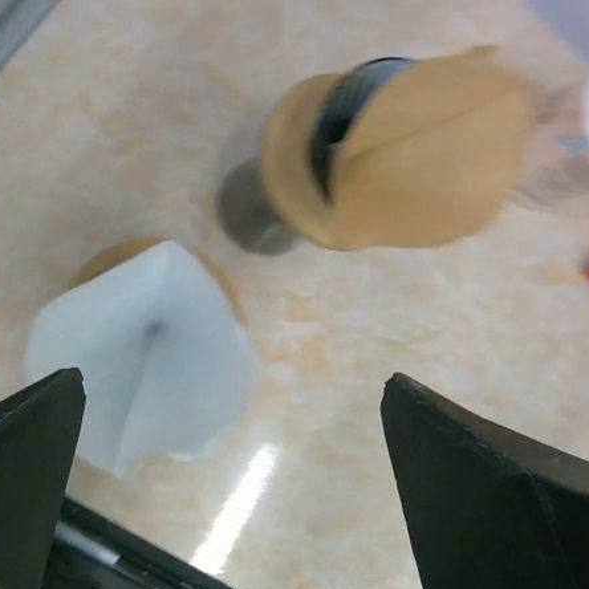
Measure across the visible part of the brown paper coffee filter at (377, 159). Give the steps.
True span ≈ 14.8 cm
Opposite edges: (264, 178), (527, 136)
Apparent span = √((527 − 264)² + (178 − 136)²) = 266 px
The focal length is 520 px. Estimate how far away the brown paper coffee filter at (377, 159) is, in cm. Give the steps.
Distance = focal length × true span ÷ apparent span = 520 × 14.8 ÷ 266 = 28.9 cm
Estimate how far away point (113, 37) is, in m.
0.45
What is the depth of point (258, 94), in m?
0.48
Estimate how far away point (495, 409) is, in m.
0.55
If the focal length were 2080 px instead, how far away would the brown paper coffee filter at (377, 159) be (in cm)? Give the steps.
Distance = focal length × true span ÷ apparent span = 2080 × 14.8 ÷ 266 = 115.7 cm
